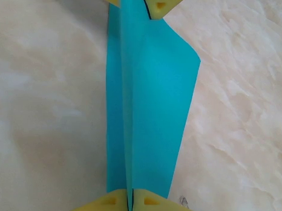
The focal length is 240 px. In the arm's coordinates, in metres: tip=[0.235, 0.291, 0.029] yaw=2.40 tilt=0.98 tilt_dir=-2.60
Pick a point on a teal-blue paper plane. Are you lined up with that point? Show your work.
Teal-blue paper plane: at (148, 104)
Where the gripper would land, going straight down: (111, 208)
Offset right in the picture ≈ 0.020 m
Offset up in the picture ≈ 0.058 m
Picture right, in the arm's axes = (cos(yaw), sin(yaw)) = (cos(2.40), sin(2.40)) = (-0.737, 0.675)
Picture up, in the arm's axes = (-sin(yaw), cos(yaw)) = (-0.675, -0.737)
Move = offset right × picture right + offset up × picture up = 0.020 × (-0.737, 0.675) + 0.058 × (-0.675, -0.737) = (-0.054, -0.029) m
Target = tip + move = (0.235, 0.291) + (-0.054, -0.029) = (0.181, 0.262) m
Length of the move = √((-0.054)² + (-0.029)²) = 0.061 m
Lined up (within 0.02 m)? 0.061 ≥ 0.02, so no
